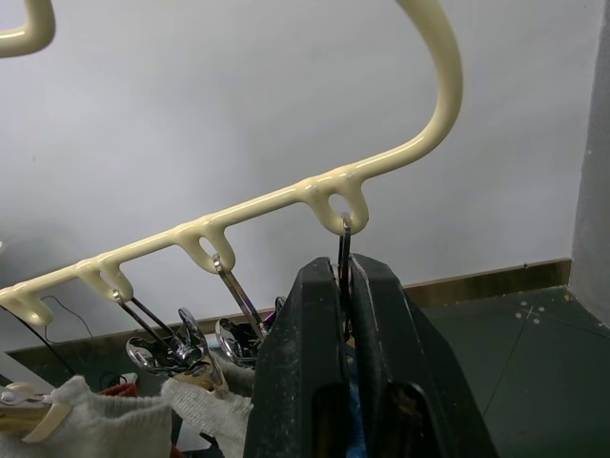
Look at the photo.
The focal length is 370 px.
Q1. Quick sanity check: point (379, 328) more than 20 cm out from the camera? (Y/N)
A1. N

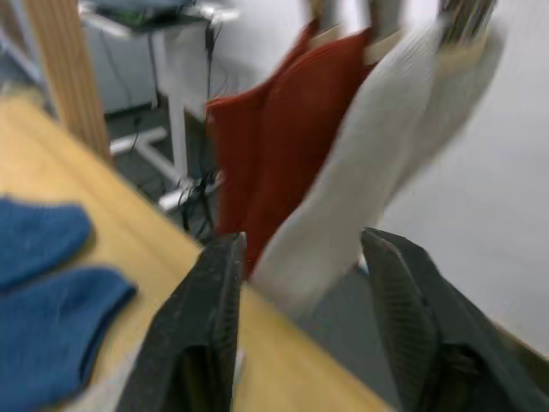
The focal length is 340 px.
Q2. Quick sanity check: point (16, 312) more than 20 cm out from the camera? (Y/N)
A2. Y

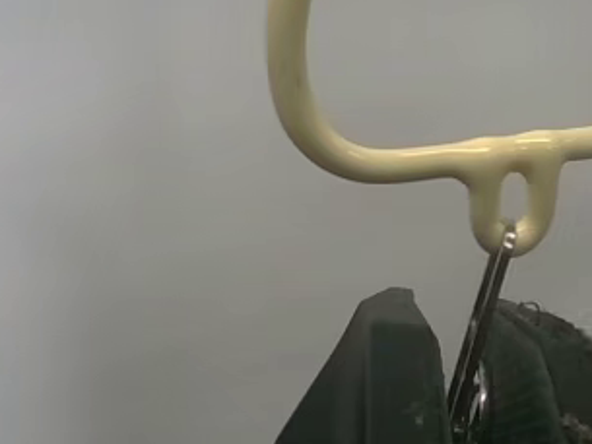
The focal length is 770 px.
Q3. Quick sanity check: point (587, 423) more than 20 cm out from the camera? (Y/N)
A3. N

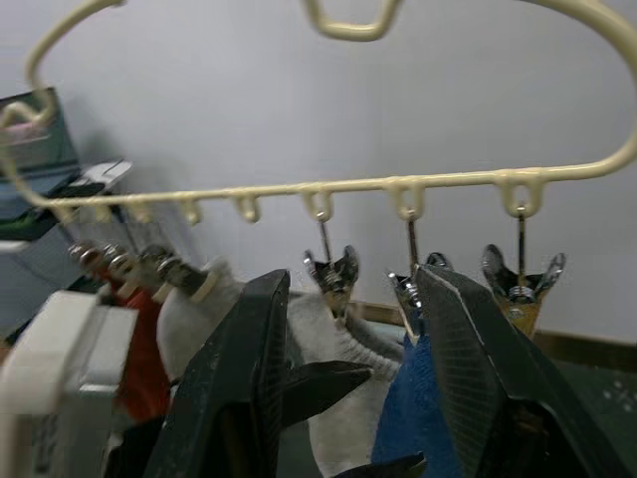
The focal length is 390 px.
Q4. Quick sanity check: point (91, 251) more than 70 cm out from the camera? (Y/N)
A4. N

